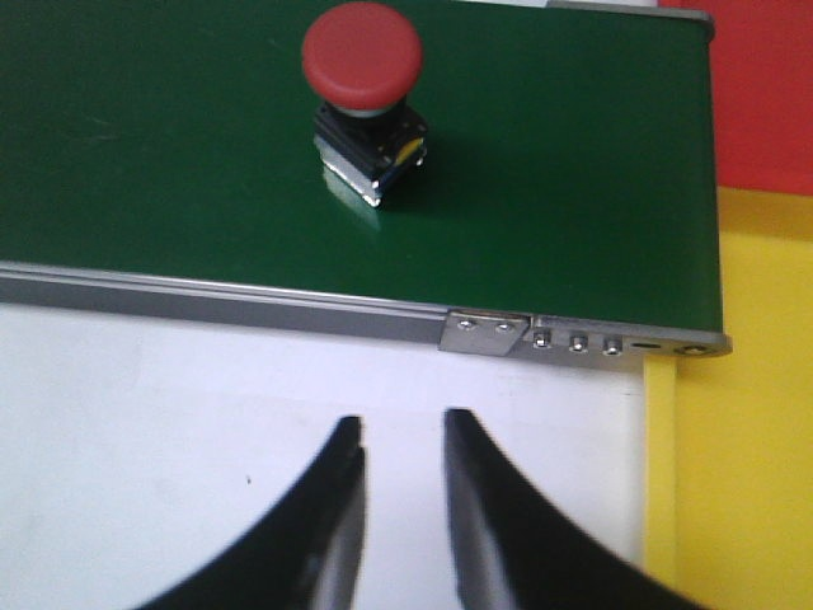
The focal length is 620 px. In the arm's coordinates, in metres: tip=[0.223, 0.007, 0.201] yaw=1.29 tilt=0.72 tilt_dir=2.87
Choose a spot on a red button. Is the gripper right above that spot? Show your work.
Red button: at (362, 54)
Spot straight below the gripper: (421, 499)
Gap right in the picture ≈ -0.014 m
Gap up in the picture ≈ 0.123 m
Picture right, in the arm's axes = (cos(yaw), sin(yaw)) = (cos(1.29), sin(1.29)) = (0.277, 0.961)
Picture up, in the arm's axes = (-sin(yaw), cos(yaw)) = (-0.961, 0.277)
Move = gap right × picture right + gap up × picture up = -0.014 × (0.277, 0.961) + 0.123 × (-0.961, 0.277) = (-0.122, 0.021) m
Goal = tip + move = (0.223, 0.007) + (-0.122, 0.021) = (0.101, 0.028) m
Length of the move = √((-0.122)² + 0.021²) = 0.124 m
Lined up (within 0.02 m)? 0.124 ≥ 0.02, so no
